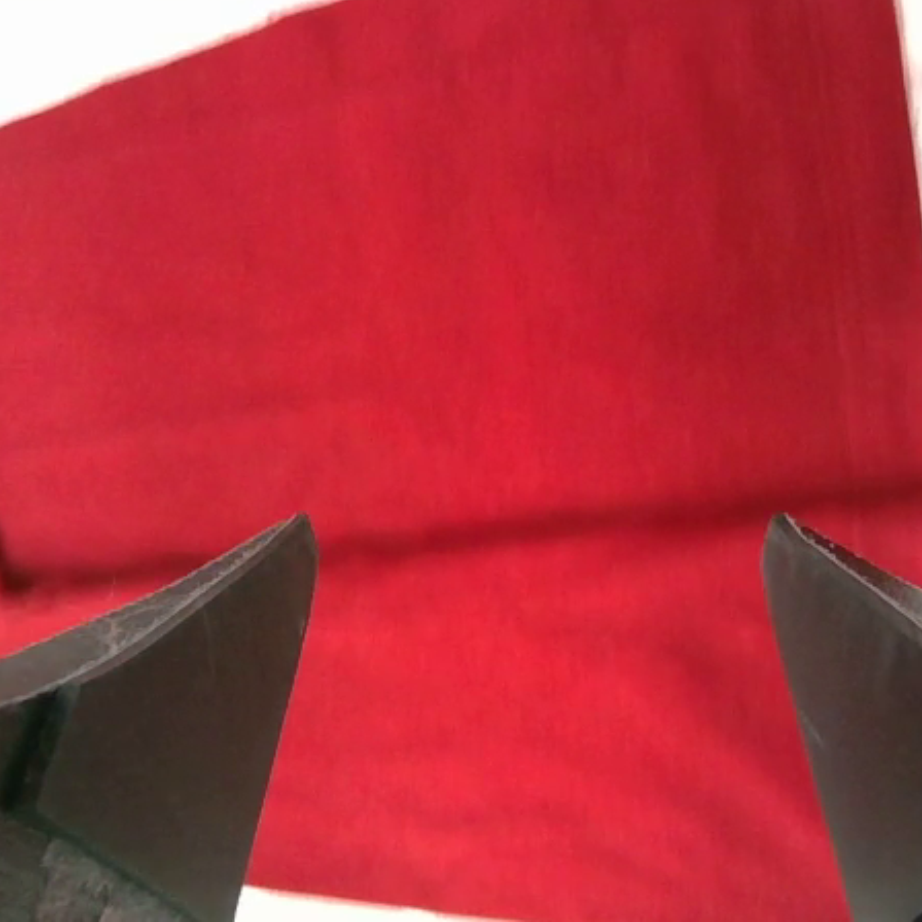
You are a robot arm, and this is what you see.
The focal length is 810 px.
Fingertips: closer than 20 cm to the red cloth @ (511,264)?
yes
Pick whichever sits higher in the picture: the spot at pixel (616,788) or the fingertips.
the fingertips
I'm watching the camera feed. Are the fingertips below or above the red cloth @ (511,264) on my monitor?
below
